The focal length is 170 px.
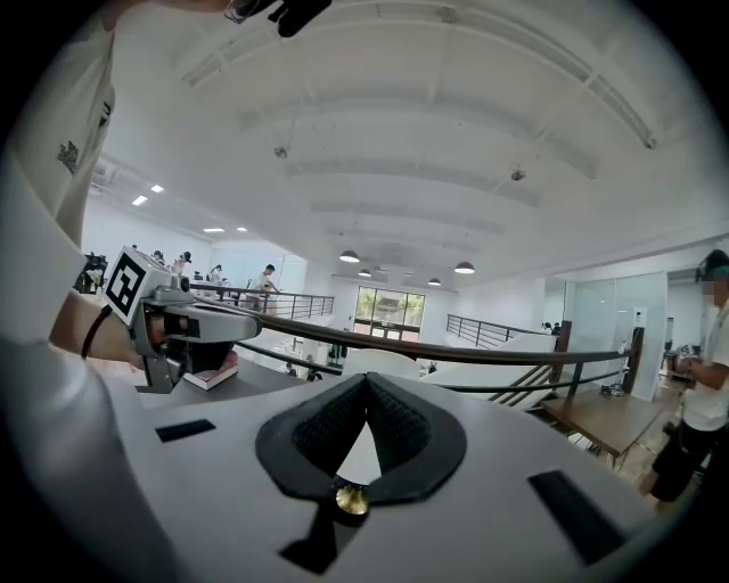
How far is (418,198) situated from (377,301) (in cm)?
485.9

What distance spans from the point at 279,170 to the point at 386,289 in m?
5.983

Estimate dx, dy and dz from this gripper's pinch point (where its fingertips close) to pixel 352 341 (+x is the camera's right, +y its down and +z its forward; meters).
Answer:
(-0.067, 0.226, 0.806)

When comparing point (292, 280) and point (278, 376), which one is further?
point (292, 280)

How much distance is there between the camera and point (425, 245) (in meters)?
5.471

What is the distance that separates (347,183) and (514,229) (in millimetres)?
4466

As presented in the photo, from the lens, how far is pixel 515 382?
6.507 ft

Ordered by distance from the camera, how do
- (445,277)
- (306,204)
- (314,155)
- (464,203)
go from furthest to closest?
(445,277)
(306,204)
(464,203)
(314,155)

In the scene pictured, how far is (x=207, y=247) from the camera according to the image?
18.208 ft

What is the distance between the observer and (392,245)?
234.01 inches

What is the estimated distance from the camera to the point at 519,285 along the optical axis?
354.6 cm

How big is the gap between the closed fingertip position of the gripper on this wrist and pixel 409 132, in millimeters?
3271

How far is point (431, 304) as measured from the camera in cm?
750.7

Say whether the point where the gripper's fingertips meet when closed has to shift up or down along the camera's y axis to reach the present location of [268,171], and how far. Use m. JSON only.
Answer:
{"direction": "up", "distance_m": 2.517}

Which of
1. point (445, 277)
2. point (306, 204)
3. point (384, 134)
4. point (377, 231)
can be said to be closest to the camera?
point (384, 134)

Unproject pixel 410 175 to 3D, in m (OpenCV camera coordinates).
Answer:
(0.887, -2.280, 3.004)

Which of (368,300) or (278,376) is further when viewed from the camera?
(368,300)

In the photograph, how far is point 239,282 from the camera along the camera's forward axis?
5.453 metres

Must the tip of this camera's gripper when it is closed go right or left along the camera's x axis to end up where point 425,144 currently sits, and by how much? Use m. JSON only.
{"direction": "right", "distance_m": 0.986}

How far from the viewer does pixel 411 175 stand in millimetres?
3000

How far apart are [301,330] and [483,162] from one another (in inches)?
146.44

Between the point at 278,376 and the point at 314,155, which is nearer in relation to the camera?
the point at 278,376

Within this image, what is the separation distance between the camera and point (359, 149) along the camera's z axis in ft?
8.534

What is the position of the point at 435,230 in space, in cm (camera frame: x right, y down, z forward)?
(208.4, -178.4, 479.1)

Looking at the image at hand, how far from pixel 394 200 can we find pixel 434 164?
145.1 cm

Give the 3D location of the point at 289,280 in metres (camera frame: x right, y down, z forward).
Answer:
(-2.695, -0.330, 5.768)

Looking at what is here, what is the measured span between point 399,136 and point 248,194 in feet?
11.465
